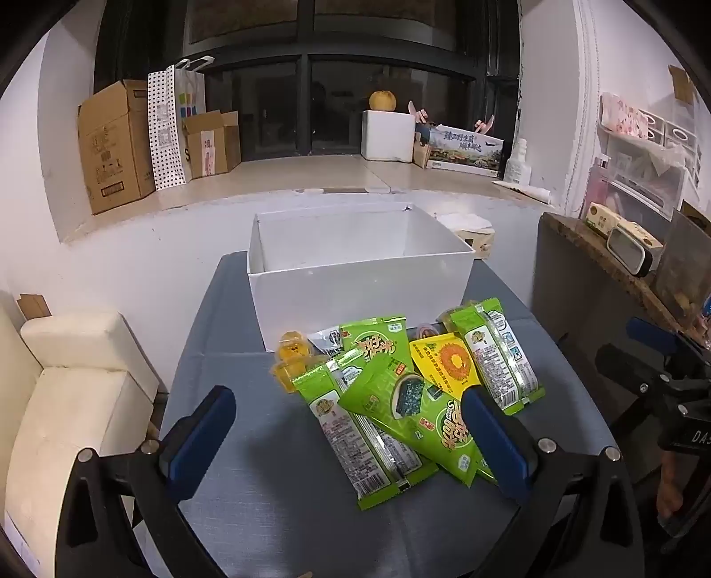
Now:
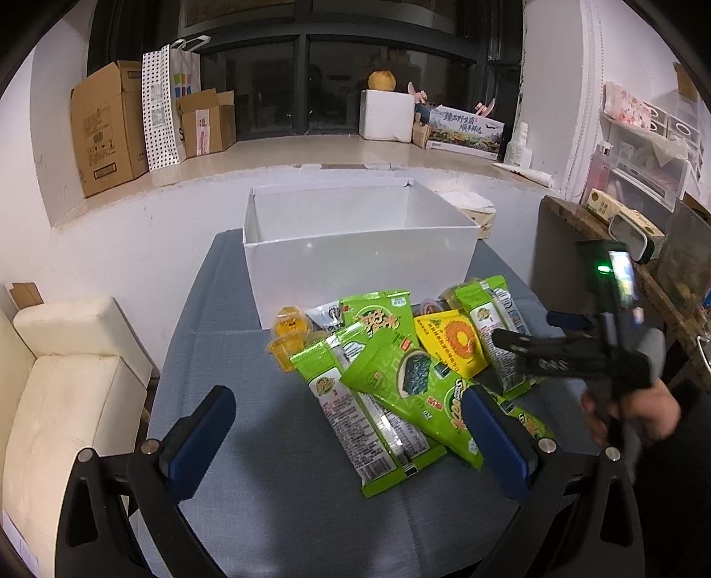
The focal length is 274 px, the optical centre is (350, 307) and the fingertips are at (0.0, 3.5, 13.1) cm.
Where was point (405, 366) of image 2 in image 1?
[399, 390]
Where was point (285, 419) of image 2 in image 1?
[287, 437]
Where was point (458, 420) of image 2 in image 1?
[449, 439]
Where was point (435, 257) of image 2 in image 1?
[432, 281]
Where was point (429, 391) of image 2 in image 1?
[422, 413]
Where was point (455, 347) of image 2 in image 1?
[449, 369]
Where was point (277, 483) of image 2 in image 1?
[279, 495]
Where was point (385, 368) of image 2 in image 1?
[380, 392]
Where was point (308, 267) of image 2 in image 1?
[310, 293]
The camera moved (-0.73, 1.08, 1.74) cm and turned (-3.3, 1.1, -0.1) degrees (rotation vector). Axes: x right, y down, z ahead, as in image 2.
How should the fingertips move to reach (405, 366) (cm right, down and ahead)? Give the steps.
Same point in image 1: (399, 390)
Lens distortion: small
Corrected for the turn = (399, 390) rotated by (3.3, -1.1, 0.1) degrees = (393, 373)
Parallax in x = 393 - 405 = -12 px
Pixels from centre = 393 - 350 = 43 px
Depth = (focal length * move right - pixels from centre * move ahead) / parallax = (274 * (-0.73) - 43 * 1.74) / (-12) = (-200.02 - 74.82) / (-12) = -274.84 / (-12) = 22.9 cm
Right of the camera: about 4.7 cm
Down from the camera: about 5.1 cm
From the fingertips = (right, down, depth) - fingertips = (4.7, 5.1, 22.9) - (0.0, 3.5, 13.1) = (4.7, 1.6, 9.8) cm
Between the fingers? no
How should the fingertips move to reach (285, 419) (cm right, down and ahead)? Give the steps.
Same point in image 1: (287, 437)
Lens distortion: too large to triangulate
Depth by eye: about 24.5 cm
Right of the camera: about -6.3 cm
Down from the camera: about 10.8 cm
From the fingertips = (right, down, depth) - fingertips = (-6.3, 10.8, 24.5) - (0.0, 3.5, 13.1) = (-6.3, 7.3, 11.4) cm
Between the fingers? no
